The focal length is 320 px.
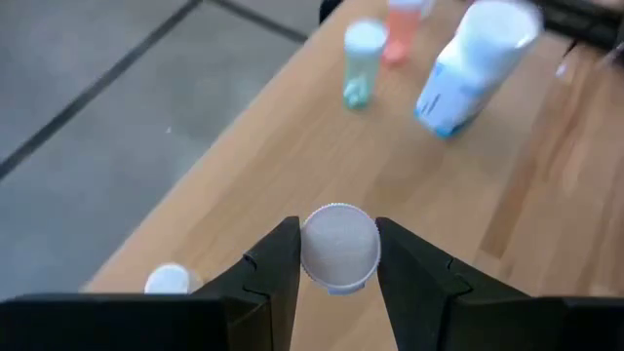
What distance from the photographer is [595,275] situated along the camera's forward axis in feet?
1.098

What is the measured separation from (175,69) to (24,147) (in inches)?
28.87

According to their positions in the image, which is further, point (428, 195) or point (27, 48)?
point (27, 48)

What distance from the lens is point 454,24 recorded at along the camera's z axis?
28.6 centimetres

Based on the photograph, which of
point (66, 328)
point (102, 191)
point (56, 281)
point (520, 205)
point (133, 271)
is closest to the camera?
point (66, 328)

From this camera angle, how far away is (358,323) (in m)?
0.188

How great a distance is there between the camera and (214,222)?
0.700 ft

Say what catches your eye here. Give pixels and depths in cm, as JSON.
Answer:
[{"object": "shelf", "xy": [292, 166], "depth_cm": 23.1}, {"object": "white-capped bottle", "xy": [338, 249], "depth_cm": 9.7}, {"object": "pale-green vial", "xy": [361, 63], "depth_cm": 21.4}]

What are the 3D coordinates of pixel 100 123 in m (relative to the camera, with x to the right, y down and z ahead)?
(-0.967, -0.248, 1.420)

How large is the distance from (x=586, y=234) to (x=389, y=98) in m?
0.295

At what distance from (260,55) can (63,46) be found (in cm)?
103.7

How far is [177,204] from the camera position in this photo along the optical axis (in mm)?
218

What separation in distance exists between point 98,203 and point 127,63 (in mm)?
738

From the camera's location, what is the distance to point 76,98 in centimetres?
148.0

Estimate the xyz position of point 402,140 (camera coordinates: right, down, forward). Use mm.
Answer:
(66, -28, 238)

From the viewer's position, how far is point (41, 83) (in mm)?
1522

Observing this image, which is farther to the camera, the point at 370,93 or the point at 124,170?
the point at 124,170

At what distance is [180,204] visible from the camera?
8.60 inches
